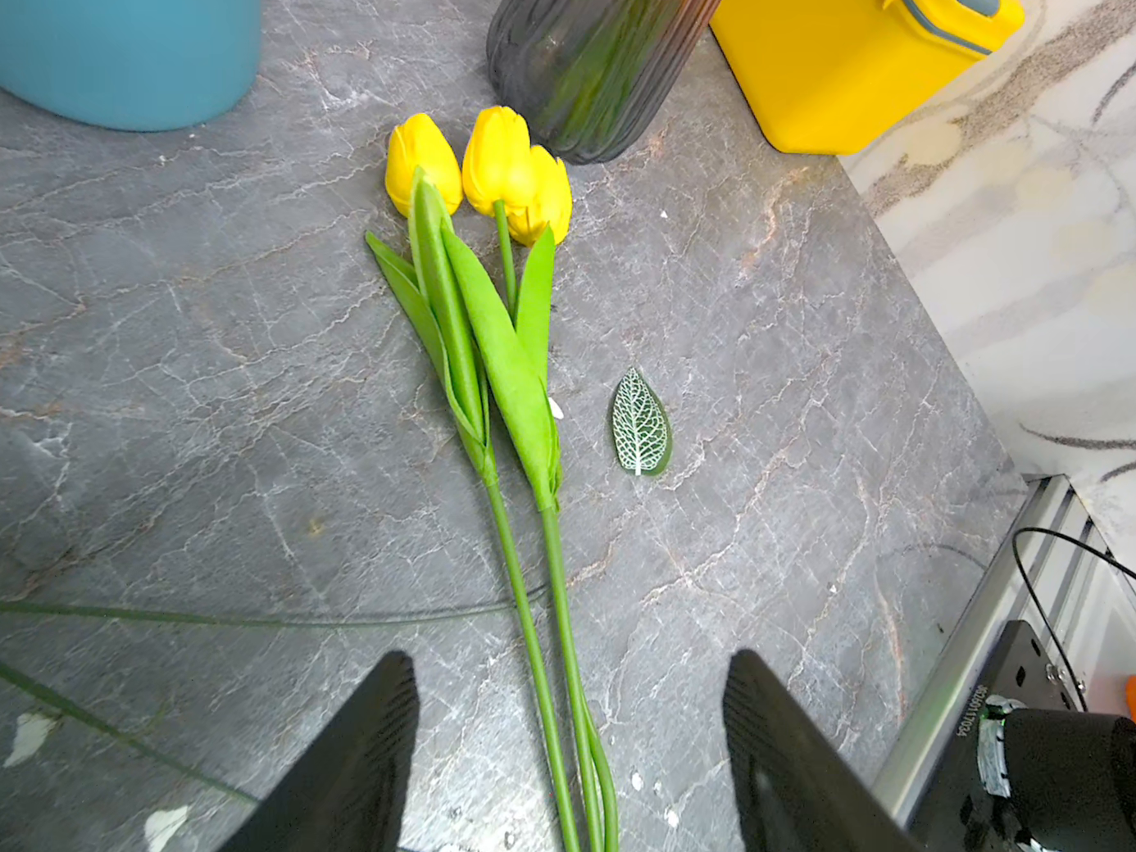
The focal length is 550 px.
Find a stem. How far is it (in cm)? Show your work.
Position in the image: (504, 236)
Edges: (500, 200), (513, 316)
Apparent size = √((513 - 500)² + (316 - 200)²) = 117 px
True size ≈ 5.0 cm
Depth = focal length × true size / apparent size = 550 × 5.0 / 117 = 23.5 cm
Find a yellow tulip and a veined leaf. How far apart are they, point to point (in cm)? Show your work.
Yellow tulip: at (416, 147), depth ≈ 23.4 cm
Veined leaf: at (641, 423), depth ≈ 28.1 cm
Offset across the image ≈ 15.4 cm
Depth offset = 28.1 - 23.4 = 4.7 cm
Distance = √(offset across the image² + depth offset²) = √(15.4² + 4.7²) = 16.1 cm
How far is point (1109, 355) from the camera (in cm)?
47.6
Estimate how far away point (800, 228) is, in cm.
44.0
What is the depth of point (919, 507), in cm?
38.3
